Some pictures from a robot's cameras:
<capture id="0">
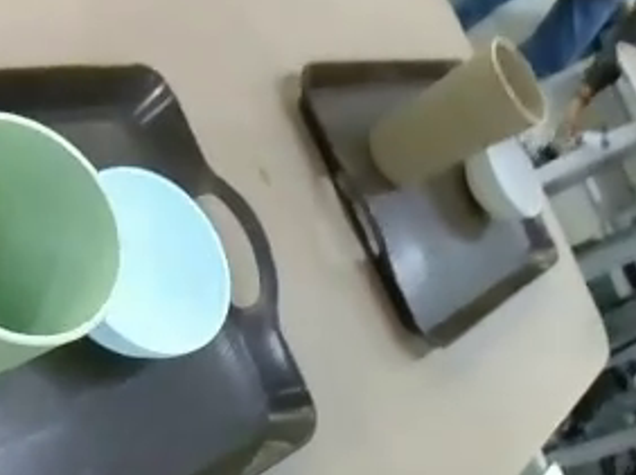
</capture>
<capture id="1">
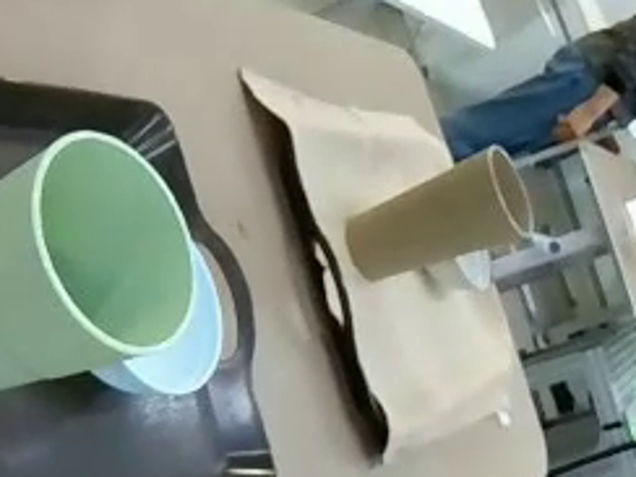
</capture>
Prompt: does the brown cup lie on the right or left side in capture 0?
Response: Right

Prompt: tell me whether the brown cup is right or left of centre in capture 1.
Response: Right

